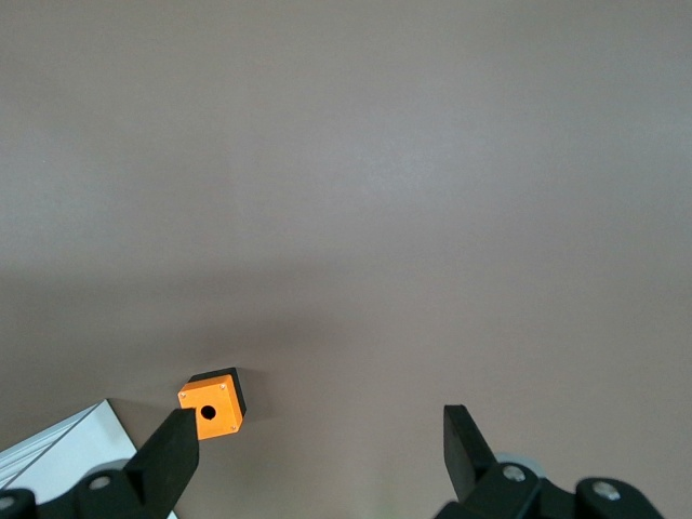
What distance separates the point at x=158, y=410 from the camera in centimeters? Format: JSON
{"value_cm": 65.8}
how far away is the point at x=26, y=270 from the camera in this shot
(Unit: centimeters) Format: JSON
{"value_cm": 62.4}
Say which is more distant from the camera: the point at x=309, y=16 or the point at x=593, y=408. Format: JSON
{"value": "point at x=593, y=408"}
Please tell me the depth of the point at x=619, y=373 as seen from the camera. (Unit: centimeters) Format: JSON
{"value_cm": 67.4}
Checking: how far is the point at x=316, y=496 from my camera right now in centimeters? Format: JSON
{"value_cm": 68.8}
